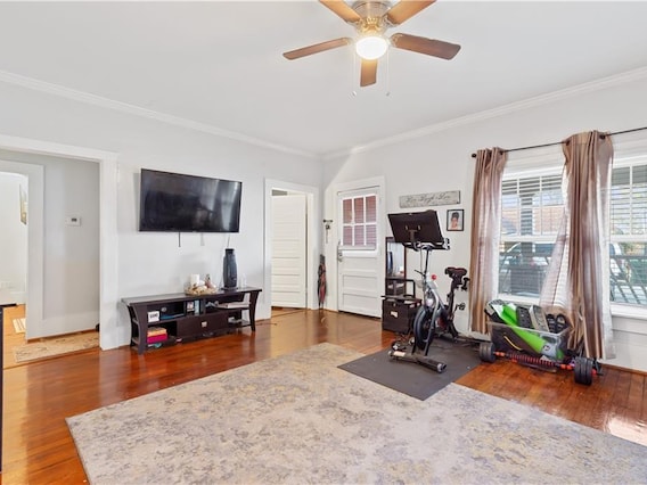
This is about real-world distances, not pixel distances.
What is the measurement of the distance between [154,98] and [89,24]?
1284 millimetres

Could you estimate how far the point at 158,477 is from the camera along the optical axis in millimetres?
1761

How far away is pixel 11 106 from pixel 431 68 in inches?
157

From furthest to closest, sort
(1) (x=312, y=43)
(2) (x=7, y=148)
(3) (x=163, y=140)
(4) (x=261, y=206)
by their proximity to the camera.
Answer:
(4) (x=261, y=206) > (3) (x=163, y=140) > (2) (x=7, y=148) > (1) (x=312, y=43)

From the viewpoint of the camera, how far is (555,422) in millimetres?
2188

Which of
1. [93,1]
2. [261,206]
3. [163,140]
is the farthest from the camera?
[261,206]

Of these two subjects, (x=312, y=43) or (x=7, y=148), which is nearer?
(x=312, y=43)

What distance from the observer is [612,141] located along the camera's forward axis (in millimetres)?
3101

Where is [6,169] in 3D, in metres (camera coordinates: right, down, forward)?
(-3.80, -0.88, 4.23)

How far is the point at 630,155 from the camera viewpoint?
303 centimetres

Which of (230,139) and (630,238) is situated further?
(230,139)

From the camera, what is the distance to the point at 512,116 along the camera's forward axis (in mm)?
3821

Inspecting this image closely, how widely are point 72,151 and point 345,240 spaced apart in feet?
12.5

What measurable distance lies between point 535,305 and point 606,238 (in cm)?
92

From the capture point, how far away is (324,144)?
5438 millimetres

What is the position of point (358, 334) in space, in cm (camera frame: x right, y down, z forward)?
(46, 121, 443)

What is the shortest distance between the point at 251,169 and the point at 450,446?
4.38m

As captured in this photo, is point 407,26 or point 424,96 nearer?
point 407,26

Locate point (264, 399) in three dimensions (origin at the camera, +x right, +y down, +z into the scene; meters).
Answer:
(-0.44, 1.19, 2.60)

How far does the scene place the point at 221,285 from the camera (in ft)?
15.9

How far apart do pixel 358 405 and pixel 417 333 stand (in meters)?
1.31

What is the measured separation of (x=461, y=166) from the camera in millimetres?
4256

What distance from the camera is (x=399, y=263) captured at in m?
5.02
